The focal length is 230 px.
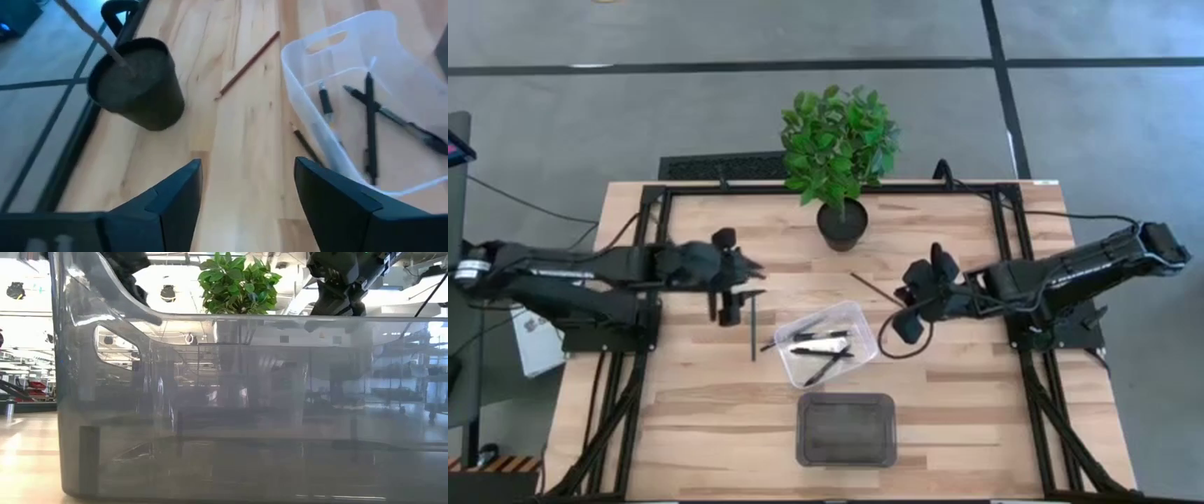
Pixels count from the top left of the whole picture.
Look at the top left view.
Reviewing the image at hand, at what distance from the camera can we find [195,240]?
0.879 ft

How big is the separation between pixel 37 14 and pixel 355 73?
3.615 metres

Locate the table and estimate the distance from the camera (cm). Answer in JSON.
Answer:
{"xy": [238, 161], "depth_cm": 30.7}

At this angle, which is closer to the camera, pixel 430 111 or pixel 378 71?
pixel 430 111

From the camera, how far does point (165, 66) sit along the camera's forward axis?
30.3 centimetres

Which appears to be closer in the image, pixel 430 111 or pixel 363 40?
pixel 430 111

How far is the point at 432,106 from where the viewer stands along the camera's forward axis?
28.4 cm

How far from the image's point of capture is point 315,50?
37.7 centimetres

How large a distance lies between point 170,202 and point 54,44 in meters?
2.974

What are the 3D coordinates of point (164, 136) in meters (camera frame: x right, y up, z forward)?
(-0.097, -0.013, 0.356)

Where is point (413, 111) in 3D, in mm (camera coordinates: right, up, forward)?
(239, 21, 286)

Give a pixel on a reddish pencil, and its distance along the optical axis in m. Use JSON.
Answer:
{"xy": [246, 64], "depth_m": 0.391}

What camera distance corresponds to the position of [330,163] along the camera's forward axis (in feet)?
0.896

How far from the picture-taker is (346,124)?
0.978 feet

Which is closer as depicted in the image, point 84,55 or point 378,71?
point 378,71

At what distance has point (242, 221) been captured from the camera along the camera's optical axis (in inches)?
10.49

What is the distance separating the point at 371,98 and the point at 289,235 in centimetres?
20.4

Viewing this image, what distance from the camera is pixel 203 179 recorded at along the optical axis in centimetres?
30.4

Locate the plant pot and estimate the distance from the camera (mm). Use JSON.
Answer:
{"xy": [138, 84], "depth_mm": 301}

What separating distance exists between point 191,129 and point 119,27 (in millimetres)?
384
